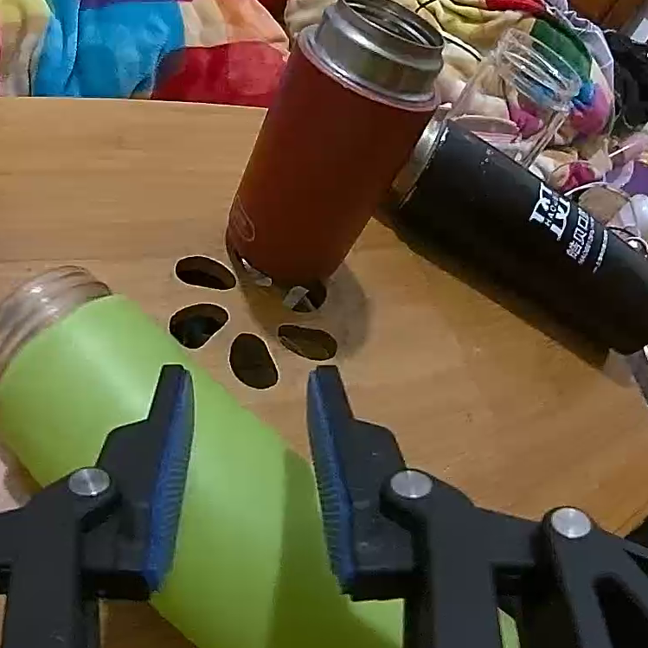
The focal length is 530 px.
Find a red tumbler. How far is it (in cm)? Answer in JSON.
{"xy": [350, 110], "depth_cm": 17.9}
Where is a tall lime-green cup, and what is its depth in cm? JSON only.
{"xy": [67, 360], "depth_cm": 13.6}
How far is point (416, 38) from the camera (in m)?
0.178
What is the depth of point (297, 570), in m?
0.111
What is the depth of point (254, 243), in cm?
23.9
